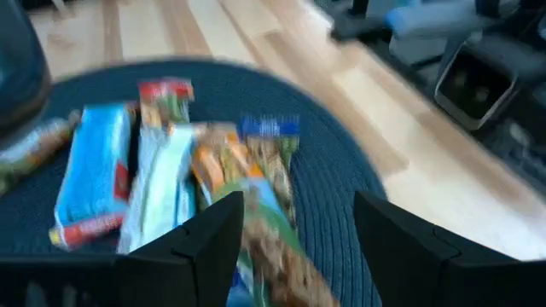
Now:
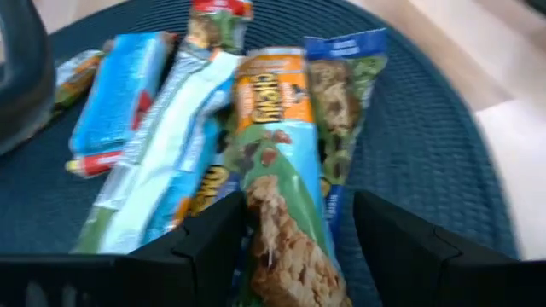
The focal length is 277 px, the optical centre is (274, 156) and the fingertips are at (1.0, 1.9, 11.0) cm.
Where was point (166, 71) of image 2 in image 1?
[134, 142]
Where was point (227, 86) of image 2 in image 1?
[191, 156]
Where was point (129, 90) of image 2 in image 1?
[105, 162]
